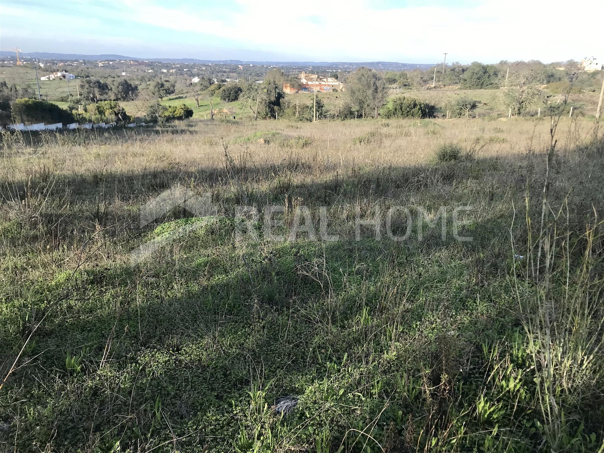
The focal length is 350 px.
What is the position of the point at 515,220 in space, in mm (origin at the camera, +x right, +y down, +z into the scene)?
(2568, -78, 4188)

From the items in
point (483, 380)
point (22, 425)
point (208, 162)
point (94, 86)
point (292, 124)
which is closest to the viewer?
point (22, 425)

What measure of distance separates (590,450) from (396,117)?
2940 centimetres

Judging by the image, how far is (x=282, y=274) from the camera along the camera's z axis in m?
3.13

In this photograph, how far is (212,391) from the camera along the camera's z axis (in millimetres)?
1940

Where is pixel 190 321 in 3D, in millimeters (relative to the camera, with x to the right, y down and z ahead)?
(-801, 683, 2500)

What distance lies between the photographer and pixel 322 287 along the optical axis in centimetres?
268

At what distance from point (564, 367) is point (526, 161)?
6.74 meters

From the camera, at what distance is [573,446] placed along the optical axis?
1616 millimetres

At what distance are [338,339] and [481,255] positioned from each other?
1.83m

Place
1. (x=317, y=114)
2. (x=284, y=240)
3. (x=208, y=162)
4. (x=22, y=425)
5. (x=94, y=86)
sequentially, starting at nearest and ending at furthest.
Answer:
(x=22, y=425), (x=284, y=240), (x=208, y=162), (x=317, y=114), (x=94, y=86)

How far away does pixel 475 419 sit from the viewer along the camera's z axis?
180 cm

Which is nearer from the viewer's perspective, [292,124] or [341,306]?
[341,306]

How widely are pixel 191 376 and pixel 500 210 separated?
415cm

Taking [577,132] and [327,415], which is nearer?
[327,415]

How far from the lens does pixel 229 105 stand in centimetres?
4112

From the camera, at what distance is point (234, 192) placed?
5387mm

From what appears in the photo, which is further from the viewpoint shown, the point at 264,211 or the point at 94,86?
the point at 94,86

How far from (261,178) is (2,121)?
16.6 metres

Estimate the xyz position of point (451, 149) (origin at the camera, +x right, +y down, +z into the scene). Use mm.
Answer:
(3462, -1776, 8039)

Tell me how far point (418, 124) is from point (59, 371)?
58.2ft

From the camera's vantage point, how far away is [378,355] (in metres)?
2.23

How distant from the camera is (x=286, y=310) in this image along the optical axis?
104 inches
